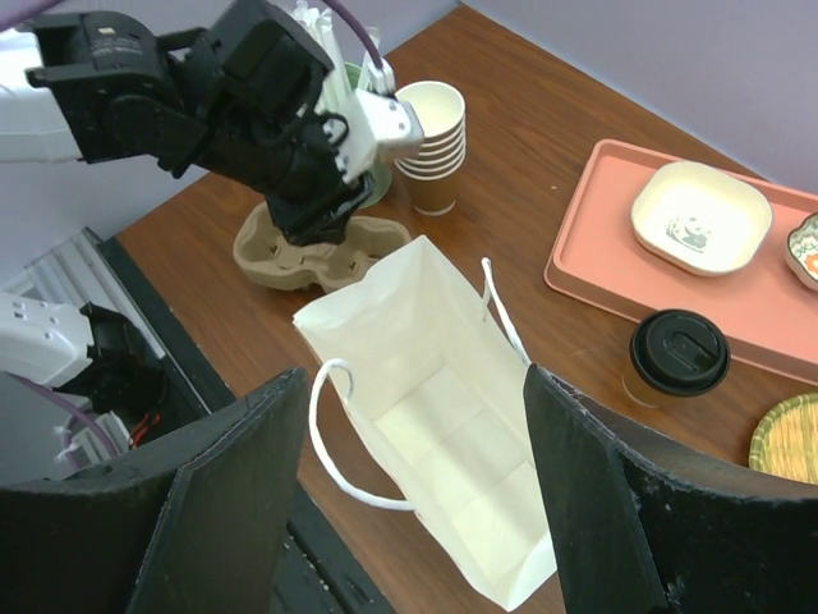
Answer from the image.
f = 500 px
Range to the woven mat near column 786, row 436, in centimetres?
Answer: 51
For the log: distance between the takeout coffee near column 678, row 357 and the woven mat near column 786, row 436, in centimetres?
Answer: 17
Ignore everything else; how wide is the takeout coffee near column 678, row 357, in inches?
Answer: 4
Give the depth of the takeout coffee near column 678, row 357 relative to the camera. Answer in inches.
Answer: 18
